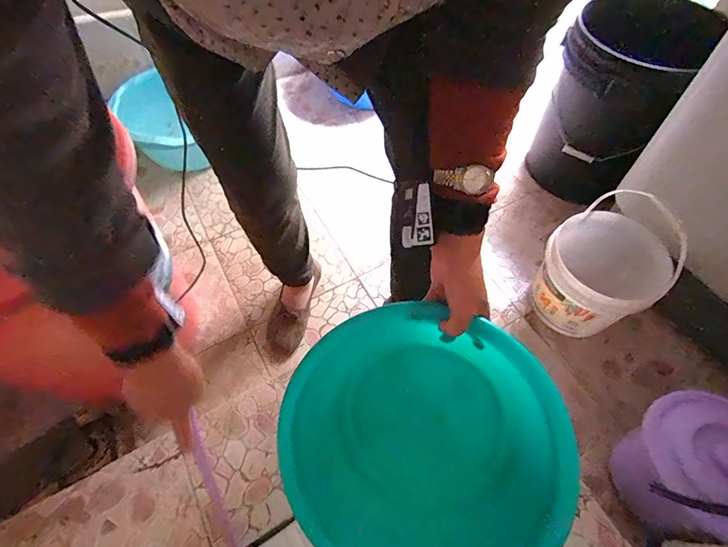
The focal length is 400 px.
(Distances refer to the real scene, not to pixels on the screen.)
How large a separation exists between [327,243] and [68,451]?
76.6 cm

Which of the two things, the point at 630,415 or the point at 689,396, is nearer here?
the point at 689,396

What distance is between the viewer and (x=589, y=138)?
1.06 metres

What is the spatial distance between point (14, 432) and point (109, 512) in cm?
28.4

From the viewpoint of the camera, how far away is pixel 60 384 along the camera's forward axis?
2.815 feet

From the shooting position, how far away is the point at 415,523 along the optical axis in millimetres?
514

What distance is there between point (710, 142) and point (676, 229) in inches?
6.41

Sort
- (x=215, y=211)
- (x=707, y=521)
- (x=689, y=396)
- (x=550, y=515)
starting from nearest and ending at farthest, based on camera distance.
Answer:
1. (x=550, y=515)
2. (x=707, y=521)
3. (x=689, y=396)
4. (x=215, y=211)

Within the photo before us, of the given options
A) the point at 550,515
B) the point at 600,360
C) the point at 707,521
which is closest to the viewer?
the point at 550,515

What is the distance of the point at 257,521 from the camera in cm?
68.8

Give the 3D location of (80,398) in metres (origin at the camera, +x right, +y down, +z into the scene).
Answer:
(-0.629, 0.278, 0.884)

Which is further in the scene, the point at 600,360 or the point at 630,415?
the point at 600,360

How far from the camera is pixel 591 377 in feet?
3.31

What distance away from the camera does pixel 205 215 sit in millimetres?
1200

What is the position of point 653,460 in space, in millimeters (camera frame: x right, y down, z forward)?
(490, 316, 674)

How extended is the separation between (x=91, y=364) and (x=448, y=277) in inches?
33.48

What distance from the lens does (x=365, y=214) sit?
1.17 metres

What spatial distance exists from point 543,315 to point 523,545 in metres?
0.66

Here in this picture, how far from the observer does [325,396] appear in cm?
57.3

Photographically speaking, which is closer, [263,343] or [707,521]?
[707,521]

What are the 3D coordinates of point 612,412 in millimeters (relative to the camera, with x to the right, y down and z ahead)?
(580, 324, 929)

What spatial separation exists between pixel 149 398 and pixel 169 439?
23.9 cm

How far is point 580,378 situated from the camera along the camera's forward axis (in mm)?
1021
